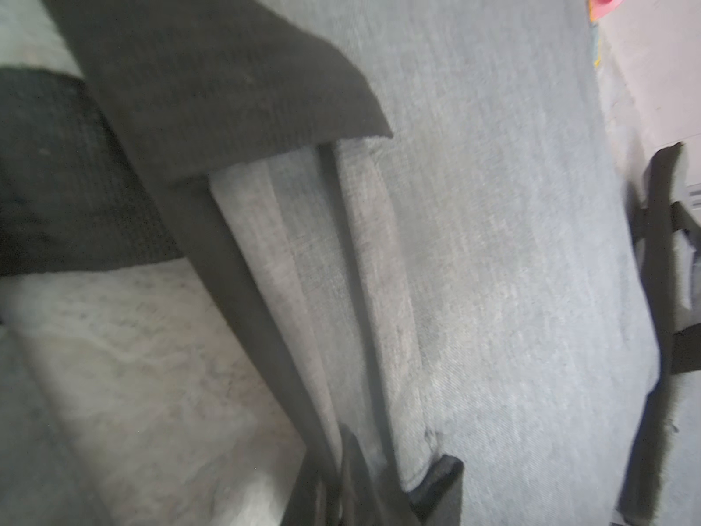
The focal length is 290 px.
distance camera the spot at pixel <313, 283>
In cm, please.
9.1 centimetres

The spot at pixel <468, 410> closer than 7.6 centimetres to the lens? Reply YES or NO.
NO

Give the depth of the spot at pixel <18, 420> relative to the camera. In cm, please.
5.6 centimetres

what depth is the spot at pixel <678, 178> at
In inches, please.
13.0 inches

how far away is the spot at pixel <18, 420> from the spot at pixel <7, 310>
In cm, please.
2.2 centimetres

